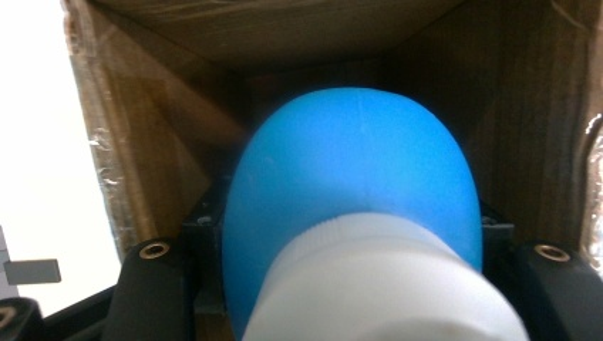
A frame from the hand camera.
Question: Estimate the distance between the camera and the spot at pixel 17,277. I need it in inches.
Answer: about 10 in

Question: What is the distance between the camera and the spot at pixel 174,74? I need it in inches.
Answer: about 4 in

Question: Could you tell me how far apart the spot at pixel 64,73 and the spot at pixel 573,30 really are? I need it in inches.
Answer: about 11 in

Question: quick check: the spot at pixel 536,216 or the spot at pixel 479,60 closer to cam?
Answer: the spot at pixel 536,216

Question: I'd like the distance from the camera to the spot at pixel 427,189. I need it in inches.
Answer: about 3 in

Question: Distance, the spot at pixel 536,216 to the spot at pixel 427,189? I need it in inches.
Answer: about 1 in

